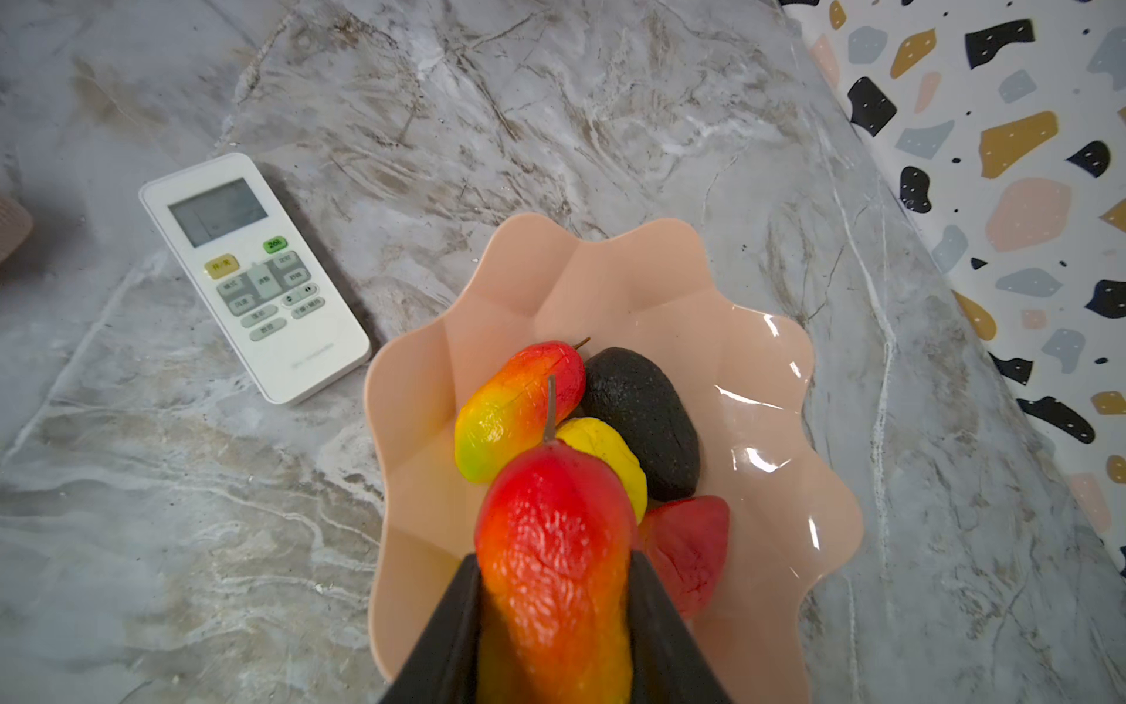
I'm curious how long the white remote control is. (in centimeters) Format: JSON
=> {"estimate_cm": 13.3}
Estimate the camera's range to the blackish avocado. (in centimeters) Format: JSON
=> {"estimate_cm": 20.9}
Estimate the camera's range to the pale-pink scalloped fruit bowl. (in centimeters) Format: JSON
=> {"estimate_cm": 24.5}
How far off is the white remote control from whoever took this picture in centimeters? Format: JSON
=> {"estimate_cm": 20.3}
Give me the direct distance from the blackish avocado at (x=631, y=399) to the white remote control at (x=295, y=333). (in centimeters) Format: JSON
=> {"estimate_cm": 17.6}
